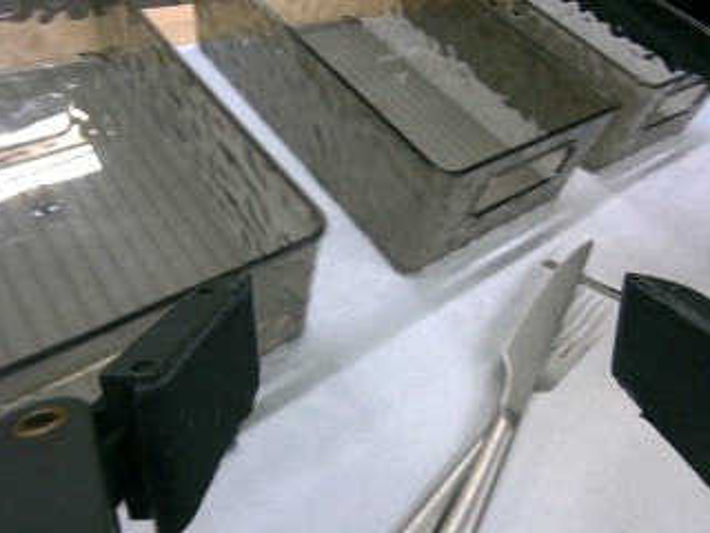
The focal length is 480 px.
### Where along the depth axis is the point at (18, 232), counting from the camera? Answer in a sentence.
Seen from the camera, the point at (18, 232) lies at a depth of 24.7 cm.

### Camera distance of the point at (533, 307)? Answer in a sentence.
The z-distance from the camera to the point at (533, 307) is 24.0 cm.

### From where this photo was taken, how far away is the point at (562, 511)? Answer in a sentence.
In camera coordinates, the point at (562, 511) has a depth of 19.9 cm.

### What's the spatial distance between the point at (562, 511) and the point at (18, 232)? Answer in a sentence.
The vector from the point at (562, 511) to the point at (18, 232) has a length of 28.3 cm.

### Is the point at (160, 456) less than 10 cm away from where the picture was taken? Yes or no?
yes

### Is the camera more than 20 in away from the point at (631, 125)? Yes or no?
no

